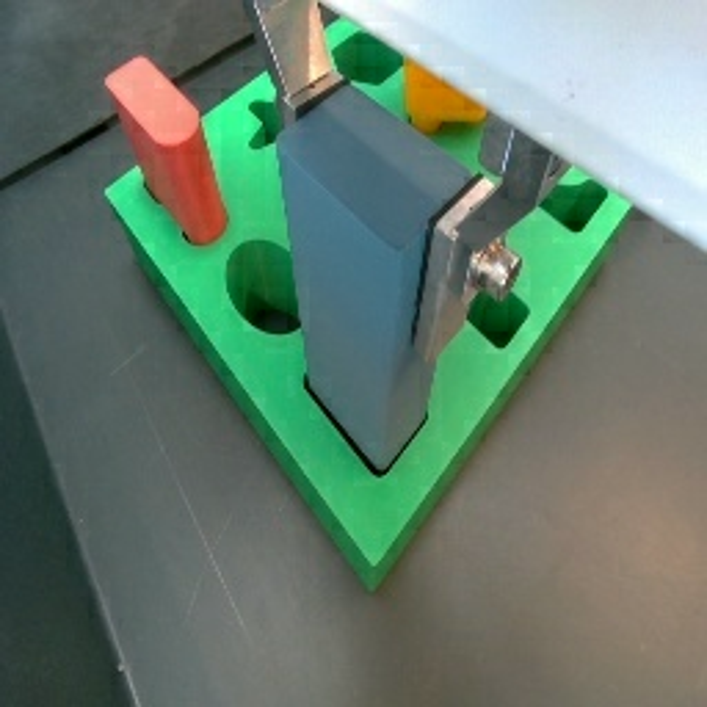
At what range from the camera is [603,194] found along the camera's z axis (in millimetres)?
252

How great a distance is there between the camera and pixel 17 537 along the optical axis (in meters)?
0.197

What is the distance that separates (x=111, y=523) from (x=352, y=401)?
0.151 m

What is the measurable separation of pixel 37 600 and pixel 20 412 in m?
0.099

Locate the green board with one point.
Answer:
(418,526)

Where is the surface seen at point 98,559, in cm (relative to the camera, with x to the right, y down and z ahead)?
(-12.9, 7.9, 22.3)

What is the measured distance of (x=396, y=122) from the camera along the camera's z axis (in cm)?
12.4

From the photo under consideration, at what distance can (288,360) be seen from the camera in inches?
8.25

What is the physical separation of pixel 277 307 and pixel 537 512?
176mm

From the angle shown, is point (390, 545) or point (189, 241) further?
point (189, 241)

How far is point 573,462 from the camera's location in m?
0.236

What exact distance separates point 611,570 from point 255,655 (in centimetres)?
17.7

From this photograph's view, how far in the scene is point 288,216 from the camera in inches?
5.39

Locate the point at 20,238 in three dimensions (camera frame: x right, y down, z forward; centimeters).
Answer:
(-23.9, -6.5, 31.5)

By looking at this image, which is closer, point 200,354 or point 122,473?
point 122,473

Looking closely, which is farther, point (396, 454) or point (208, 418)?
point (208, 418)

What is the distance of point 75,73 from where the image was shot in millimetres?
347

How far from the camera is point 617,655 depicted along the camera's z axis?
0.198 metres
